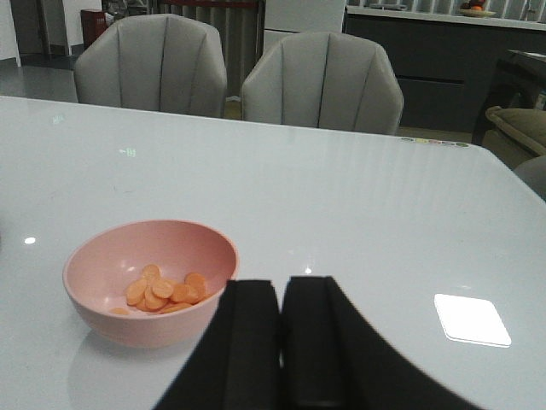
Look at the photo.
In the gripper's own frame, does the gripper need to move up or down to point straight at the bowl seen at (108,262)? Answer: down
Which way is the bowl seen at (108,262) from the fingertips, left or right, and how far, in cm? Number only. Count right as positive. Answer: -14.4
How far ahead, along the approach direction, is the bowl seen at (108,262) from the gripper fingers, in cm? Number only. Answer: 22.1
